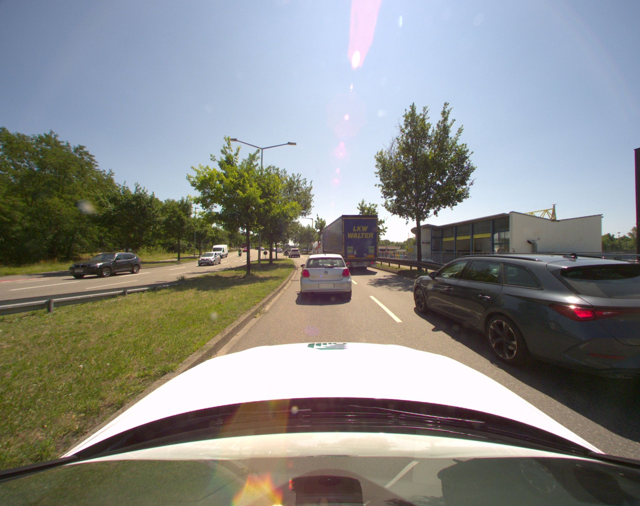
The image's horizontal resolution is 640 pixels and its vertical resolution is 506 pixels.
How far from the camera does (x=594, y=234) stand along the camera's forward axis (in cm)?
2534

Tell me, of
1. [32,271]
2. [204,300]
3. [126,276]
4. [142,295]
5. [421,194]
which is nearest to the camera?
[204,300]

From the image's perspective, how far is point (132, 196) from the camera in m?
22.6

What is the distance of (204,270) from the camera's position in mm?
21854

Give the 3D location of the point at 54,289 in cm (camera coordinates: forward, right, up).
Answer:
(1139, -1226, -167)

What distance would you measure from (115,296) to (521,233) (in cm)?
3195

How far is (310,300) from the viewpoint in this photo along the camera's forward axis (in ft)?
25.0

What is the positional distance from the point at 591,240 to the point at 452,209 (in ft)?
80.2

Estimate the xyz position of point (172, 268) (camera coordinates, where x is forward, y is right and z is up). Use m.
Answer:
(26.52, -15.97, -1.60)

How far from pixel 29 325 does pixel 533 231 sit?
113 ft

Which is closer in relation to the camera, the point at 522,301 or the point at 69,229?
the point at 522,301

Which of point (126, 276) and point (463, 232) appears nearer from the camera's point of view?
point (126, 276)

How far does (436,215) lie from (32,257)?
37336 mm

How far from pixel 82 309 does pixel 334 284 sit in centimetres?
661

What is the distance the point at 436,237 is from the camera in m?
36.0

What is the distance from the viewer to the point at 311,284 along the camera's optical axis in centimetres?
736

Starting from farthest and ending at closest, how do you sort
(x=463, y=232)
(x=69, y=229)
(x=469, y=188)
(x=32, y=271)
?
(x=463, y=232), (x=69, y=229), (x=32, y=271), (x=469, y=188)

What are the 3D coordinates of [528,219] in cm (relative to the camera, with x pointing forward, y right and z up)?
(2443, 2148, 340)

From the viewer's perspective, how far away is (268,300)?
7.30 metres

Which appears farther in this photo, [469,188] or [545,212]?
[545,212]

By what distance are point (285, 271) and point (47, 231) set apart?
27232 millimetres

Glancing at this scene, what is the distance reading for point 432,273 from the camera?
5.17 m

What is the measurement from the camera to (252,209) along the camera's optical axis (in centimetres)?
1478
